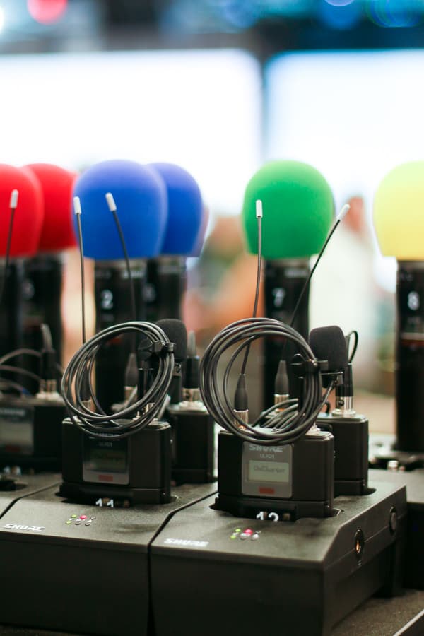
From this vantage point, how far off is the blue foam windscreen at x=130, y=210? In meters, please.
1.196 m.

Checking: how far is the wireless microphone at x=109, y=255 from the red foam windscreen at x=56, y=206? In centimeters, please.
14.6 cm.

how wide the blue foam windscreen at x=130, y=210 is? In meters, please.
0.080 m.

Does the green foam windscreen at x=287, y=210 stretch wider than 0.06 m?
Yes.

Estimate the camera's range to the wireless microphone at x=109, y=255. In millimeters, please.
1222 mm.

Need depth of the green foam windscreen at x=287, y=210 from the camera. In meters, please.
1.217 m.

